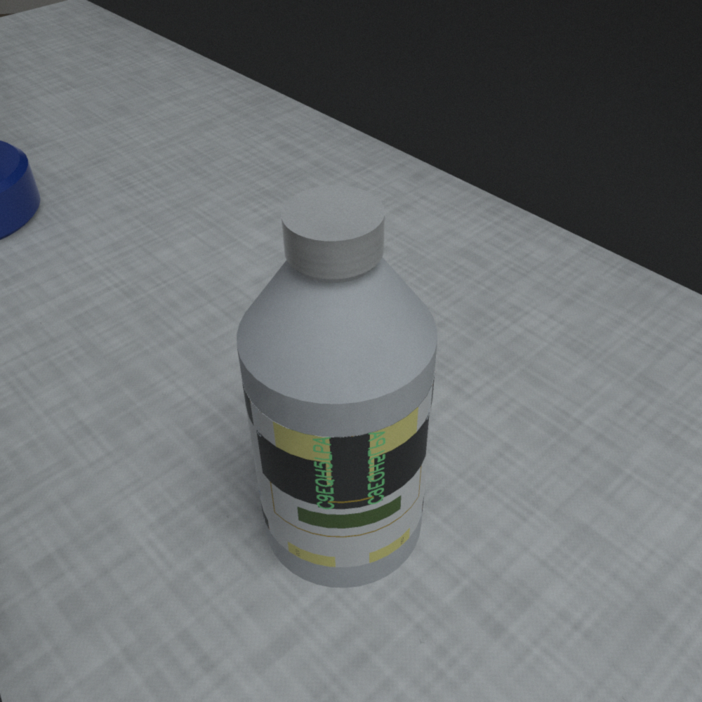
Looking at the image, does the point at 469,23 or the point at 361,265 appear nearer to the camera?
the point at 361,265

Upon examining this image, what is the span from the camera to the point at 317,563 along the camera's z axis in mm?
284

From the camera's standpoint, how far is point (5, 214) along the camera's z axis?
1.533ft

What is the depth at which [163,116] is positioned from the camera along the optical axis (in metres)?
0.605

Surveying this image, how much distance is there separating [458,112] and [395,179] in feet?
0.204

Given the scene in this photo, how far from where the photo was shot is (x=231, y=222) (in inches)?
19.19

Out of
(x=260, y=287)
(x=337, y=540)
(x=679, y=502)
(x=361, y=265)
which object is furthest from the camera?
(x=260, y=287)

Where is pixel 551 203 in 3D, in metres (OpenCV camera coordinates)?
(0.127, -0.094, 0.475)

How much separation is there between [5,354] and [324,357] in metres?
0.247

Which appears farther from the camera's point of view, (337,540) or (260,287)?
(260,287)

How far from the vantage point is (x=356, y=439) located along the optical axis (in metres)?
0.235

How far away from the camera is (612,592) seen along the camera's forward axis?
29.1 cm

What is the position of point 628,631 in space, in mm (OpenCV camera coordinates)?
(103, 104, 279)

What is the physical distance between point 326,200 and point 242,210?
28.8 cm

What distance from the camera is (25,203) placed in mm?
480

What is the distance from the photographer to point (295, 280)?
0.223 meters

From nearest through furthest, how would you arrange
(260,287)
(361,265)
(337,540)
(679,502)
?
(361,265), (337,540), (679,502), (260,287)

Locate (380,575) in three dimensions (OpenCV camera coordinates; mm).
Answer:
(11, 88, 294)

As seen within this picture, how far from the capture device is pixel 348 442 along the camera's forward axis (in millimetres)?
235

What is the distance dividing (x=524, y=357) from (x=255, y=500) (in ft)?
0.522

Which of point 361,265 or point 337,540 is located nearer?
point 361,265

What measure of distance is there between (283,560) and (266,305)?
117 millimetres

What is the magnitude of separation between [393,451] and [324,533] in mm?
46
